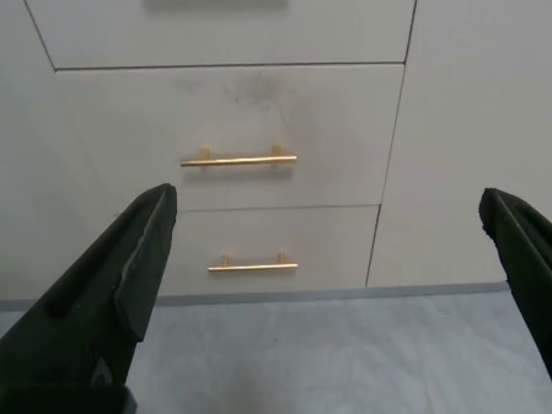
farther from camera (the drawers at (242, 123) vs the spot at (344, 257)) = spot at (344, 257)
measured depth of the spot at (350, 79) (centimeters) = 47
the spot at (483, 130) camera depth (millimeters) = 515
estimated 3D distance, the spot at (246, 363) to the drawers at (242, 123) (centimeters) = 46
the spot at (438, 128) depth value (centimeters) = 51
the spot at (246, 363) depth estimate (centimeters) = 75
